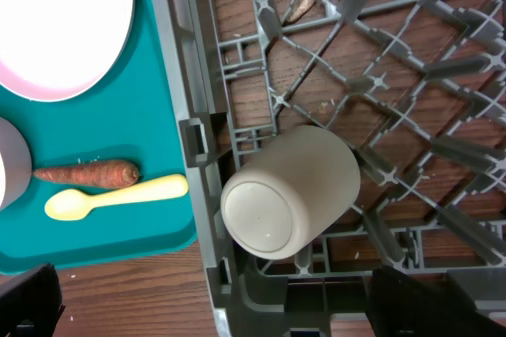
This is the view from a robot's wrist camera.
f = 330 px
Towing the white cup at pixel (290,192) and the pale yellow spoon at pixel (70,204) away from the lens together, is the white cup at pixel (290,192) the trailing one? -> Yes.
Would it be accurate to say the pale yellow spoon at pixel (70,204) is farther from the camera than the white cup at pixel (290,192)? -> Yes.
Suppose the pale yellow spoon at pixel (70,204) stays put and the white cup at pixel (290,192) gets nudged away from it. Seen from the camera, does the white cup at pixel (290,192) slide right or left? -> Right.
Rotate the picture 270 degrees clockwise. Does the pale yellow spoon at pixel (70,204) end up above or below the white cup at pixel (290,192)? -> Below.
